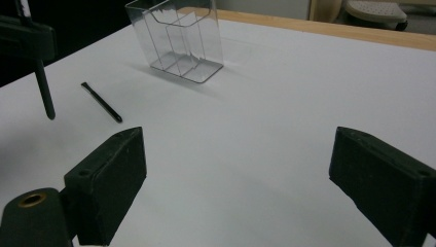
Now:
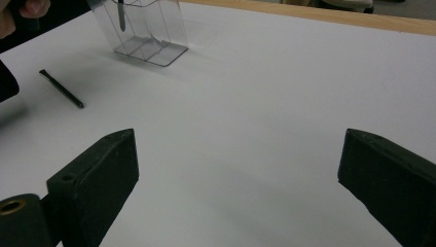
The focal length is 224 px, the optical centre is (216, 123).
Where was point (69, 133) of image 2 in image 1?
hidden
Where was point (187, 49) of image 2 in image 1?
[222, 67]
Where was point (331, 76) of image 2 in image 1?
[376, 99]
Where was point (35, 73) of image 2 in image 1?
[77, 85]
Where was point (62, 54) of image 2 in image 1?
[101, 67]
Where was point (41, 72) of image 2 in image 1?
[83, 85]
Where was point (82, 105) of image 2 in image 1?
[121, 119]
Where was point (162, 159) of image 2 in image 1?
[200, 178]
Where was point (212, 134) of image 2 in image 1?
[250, 155]
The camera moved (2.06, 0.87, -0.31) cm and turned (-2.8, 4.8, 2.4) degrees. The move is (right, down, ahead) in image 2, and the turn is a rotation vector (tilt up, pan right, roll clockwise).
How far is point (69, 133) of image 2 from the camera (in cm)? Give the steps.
Match in image 1: hidden, so can't triangulate
Estimated depth ~ 25.8 cm
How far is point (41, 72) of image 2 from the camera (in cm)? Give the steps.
Match in image 1: (83, 85)
Lens distortion: small
With the camera's turn undone = (83, 85) rotated by (2.8, -4.8, -2.4) degrees = (53, 78)
Parallax in x = 53 - 41 = 12 px
Pixels from centre = 53 - 216 = -163 px
Depth = (focal length * move right - pixels from centre * move ahead) / parallax = (224 * 2.06 - (-163) * (-0.31)) / 12 = (461.44 - 50.53) / 12 = 410.91 / 12 = 34.2 cm
